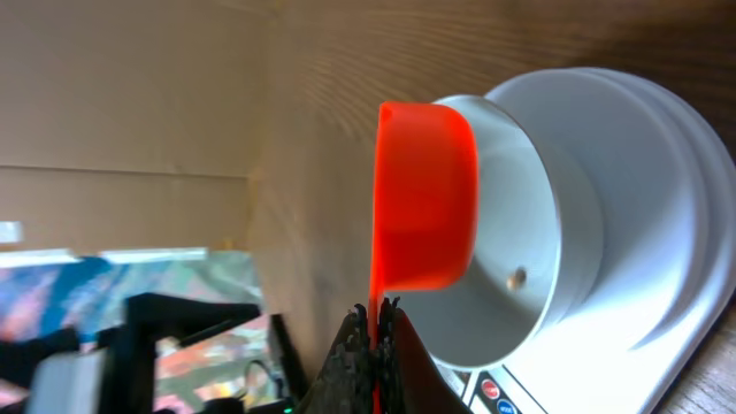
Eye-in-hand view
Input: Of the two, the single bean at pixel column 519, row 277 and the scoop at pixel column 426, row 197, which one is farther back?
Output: The single bean.
